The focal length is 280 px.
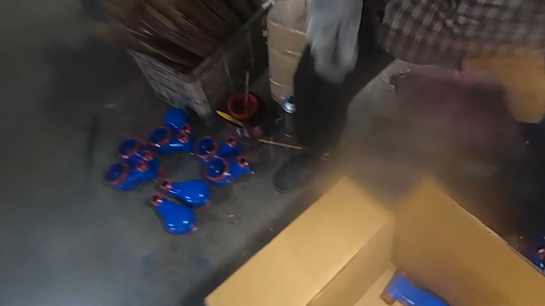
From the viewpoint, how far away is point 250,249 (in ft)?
2.67

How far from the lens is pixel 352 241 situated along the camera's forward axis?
1.812 feet

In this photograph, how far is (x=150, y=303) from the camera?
74.4cm

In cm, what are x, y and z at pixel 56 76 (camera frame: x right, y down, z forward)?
(-75.8, -26.8, 97.0)

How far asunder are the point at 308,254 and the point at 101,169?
841mm

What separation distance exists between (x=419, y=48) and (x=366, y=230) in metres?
0.35

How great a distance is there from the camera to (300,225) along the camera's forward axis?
1.923ft

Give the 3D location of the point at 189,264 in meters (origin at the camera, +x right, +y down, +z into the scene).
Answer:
(-0.239, 0.321, 0.793)

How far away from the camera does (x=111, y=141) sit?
1.02 m

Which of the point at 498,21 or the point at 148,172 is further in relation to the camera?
the point at 148,172

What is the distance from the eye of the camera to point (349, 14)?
0.35 m

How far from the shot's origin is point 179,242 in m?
0.83

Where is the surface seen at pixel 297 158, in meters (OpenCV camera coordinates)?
(0.085, 0.019, 0.929)

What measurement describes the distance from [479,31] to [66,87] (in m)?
1.21

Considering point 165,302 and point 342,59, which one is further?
point 165,302

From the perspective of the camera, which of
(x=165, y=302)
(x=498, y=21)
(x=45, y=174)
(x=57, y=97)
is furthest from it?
(x=57, y=97)

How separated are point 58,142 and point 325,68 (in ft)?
2.85

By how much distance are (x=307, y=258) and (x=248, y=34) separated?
75.7 centimetres

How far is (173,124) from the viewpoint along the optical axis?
3.169ft

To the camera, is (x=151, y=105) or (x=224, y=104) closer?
(x=224, y=104)

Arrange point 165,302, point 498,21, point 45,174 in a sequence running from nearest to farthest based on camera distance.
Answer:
1. point 498,21
2. point 165,302
3. point 45,174

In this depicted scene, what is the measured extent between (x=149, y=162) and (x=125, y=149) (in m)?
0.17

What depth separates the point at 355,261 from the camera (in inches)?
22.14
